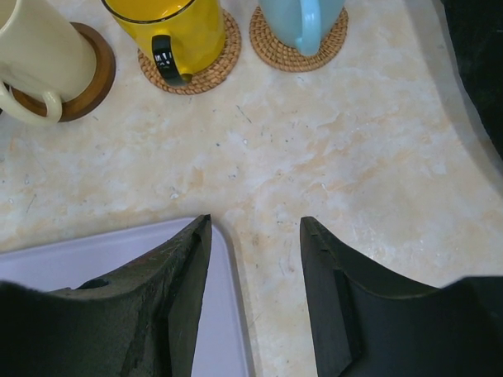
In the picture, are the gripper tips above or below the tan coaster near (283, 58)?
below

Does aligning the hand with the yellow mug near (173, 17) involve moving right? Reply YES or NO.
NO

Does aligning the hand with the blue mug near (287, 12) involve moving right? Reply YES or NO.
YES

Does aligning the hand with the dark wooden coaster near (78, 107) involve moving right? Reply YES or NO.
NO

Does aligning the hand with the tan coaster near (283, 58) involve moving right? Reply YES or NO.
YES

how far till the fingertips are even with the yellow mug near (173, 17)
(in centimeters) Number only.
16.4

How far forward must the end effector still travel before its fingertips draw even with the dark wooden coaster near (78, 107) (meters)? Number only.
0.182

